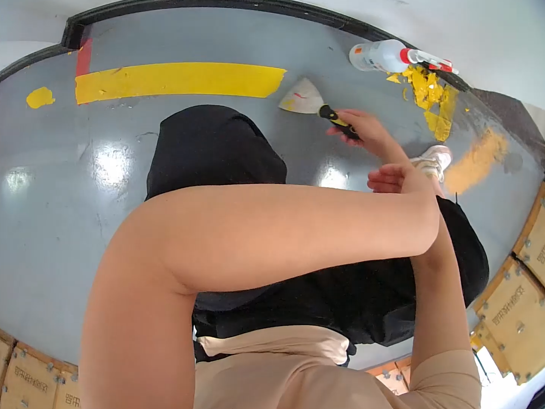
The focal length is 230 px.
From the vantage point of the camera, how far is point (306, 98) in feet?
1.56

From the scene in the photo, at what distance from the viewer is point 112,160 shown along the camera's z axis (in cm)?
49.7

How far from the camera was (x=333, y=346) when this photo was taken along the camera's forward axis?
1.056 feet

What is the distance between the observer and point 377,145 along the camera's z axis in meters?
0.38

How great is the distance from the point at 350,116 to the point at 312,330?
0.39m

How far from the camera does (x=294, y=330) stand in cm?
30.7

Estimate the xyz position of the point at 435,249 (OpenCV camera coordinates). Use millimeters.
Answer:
(232, 61, 267)

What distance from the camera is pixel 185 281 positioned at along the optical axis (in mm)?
123

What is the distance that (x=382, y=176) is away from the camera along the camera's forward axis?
27.5cm

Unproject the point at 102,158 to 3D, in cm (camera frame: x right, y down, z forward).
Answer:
(-45.4, -12.8, 49.2)

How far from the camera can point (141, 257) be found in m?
0.11

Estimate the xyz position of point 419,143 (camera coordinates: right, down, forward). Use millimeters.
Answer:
(467, -200, 615)

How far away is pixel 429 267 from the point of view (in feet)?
0.86
